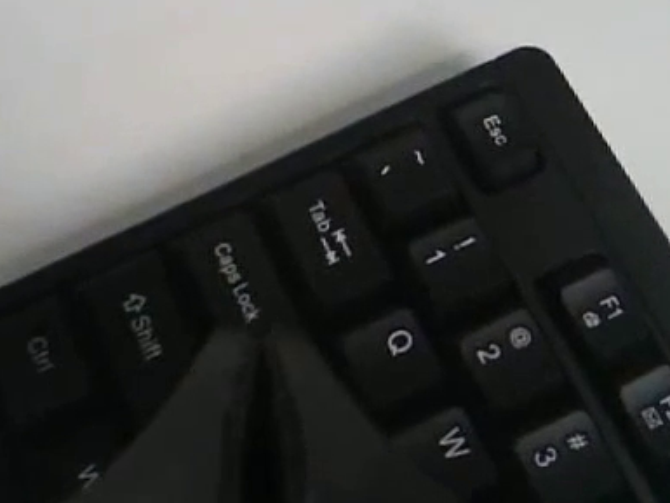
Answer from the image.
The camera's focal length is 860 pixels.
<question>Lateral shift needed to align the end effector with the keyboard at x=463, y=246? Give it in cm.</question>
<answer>3.9 cm right.</answer>
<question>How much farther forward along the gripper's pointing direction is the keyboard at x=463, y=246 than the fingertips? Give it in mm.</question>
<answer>44 mm.</answer>
